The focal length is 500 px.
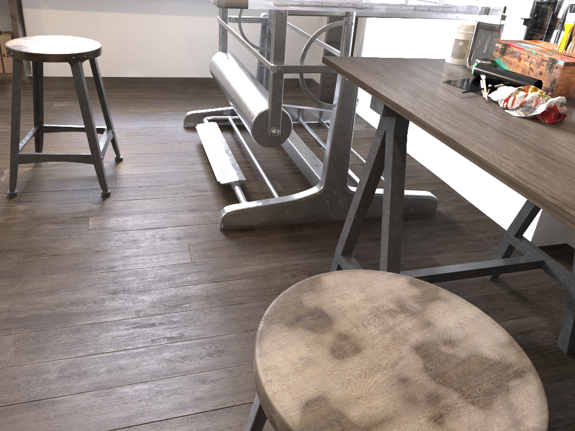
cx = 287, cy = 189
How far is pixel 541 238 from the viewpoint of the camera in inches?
70.6

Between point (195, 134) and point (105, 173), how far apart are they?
0.71 m

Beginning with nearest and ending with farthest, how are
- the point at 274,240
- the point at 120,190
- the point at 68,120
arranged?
the point at 274,240 < the point at 120,190 < the point at 68,120

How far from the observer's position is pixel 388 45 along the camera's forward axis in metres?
2.65

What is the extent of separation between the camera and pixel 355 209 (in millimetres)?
1203

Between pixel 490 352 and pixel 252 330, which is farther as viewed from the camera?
pixel 252 330

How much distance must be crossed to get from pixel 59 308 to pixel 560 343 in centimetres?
134

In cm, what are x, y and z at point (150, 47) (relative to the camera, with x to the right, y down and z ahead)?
(-91, -94, 331)

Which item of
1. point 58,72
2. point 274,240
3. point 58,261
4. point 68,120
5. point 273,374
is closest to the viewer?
point 273,374

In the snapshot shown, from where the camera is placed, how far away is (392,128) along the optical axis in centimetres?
101

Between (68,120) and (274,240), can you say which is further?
(68,120)

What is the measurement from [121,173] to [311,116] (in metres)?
1.17

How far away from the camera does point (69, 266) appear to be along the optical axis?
1.47 meters

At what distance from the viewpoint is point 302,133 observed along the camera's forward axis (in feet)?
8.70

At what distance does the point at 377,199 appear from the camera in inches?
73.4

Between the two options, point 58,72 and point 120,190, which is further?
point 58,72

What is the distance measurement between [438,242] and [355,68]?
86cm

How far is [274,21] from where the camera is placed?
4.96 feet

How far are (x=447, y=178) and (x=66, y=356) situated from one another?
5.53 feet

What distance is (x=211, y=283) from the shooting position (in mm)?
1457

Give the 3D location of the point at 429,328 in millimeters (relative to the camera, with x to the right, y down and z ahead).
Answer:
(169, 166, 593)

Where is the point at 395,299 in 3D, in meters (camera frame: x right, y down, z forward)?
(0.14, 0.14, 0.64)

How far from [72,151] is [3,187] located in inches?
15.5
